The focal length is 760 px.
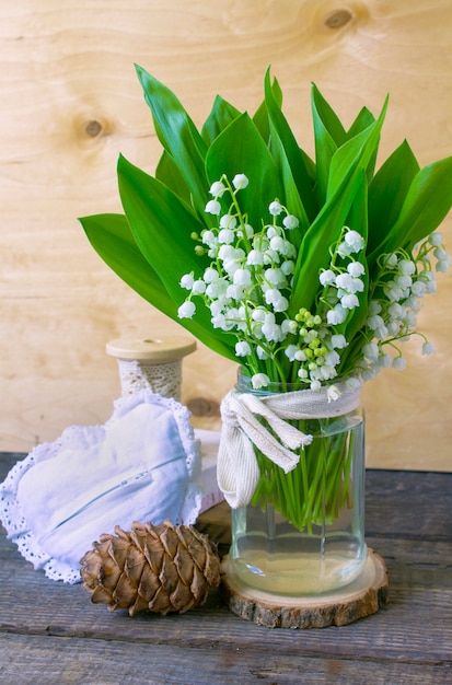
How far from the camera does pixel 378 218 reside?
56cm

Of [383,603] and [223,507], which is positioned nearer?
[383,603]

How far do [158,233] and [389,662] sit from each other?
341 mm

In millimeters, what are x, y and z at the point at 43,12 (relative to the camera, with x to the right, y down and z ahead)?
(-232, -419, 969)

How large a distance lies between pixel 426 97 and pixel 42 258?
0.53 m

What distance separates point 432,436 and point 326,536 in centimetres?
43

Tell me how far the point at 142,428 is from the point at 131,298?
1.04ft

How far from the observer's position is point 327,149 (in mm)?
530

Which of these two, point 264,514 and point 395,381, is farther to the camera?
point 395,381

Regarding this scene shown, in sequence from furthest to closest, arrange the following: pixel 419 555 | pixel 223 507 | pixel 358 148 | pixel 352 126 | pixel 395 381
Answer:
pixel 395 381 → pixel 223 507 → pixel 419 555 → pixel 352 126 → pixel 358 148

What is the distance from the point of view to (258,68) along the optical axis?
929 millimetres

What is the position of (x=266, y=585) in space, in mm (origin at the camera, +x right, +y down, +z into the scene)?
(31, 189, 591)

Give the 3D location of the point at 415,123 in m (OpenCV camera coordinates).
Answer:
(0.22, -0.26, 0.90)

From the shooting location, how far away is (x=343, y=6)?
0.90m

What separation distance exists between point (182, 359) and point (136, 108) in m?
0.32

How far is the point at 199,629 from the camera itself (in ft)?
1.87

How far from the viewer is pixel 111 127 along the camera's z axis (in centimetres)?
98

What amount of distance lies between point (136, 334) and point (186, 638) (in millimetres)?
520

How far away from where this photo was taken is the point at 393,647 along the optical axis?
1.78 ft

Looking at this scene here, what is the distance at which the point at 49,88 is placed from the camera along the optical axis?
98 cm

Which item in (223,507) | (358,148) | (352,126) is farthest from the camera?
(223,507)

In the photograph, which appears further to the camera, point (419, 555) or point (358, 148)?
point (419, 555)

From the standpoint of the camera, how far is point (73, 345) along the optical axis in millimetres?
1037
